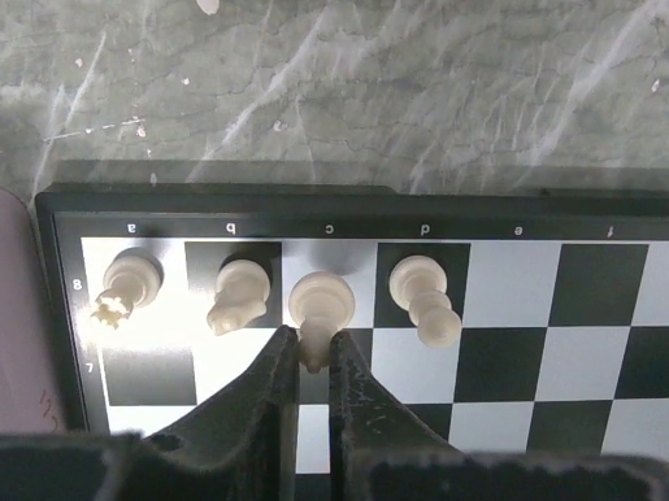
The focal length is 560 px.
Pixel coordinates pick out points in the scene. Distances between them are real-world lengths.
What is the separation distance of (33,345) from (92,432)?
0.041 meters

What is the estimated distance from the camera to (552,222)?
187 mm

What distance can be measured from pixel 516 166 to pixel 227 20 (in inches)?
4.25

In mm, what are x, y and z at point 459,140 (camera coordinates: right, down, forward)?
(43, -38, 194)

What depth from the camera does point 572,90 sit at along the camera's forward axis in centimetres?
19.0

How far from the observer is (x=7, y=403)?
0.172 m

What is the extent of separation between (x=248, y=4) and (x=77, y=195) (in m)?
0.081

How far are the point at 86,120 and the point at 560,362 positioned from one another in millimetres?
186

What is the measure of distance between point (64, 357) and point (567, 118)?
0.638ft

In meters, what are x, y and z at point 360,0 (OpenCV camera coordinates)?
(0.008, -0.078, 0.178)

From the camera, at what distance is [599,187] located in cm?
20.1

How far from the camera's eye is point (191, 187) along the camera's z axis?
0.193 meters

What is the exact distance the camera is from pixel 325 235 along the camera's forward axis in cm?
18.5

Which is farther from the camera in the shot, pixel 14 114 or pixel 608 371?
pixel 608 371

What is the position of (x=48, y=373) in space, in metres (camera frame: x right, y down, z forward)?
(-0.101, 0.044, 0.198)

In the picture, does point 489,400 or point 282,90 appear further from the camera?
point 489,400

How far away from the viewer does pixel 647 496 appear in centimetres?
3.2

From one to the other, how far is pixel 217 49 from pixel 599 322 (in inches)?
6.37

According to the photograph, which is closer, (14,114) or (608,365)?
(14,114)

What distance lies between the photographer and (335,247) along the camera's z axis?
7.33 inches

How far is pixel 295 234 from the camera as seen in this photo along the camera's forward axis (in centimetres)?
18.4
